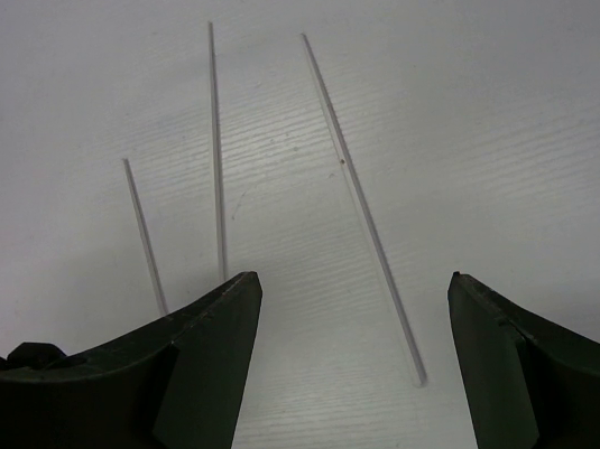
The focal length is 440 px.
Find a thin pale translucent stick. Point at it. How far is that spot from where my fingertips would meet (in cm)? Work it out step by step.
Where the fingertips would meet: at (351, 283), depth ≈ 14.9 cm
Thin pale translucent stick: at (416, 367), depth ≈ 26.9 cm
Forward = object depth - fingertip depth = 26.9 - 14.9 = 12.0 cm
Right of the fingertips ≈ 4.0 cm
Down from the fingertips ≈ 6.9 cm
Distance = √(forward² + right² + down²) = √(12.0² + 4.0² + 6.9²) = 14.4 cm
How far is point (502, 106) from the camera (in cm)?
25.1
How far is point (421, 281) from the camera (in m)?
0.267
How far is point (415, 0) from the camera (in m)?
0.261
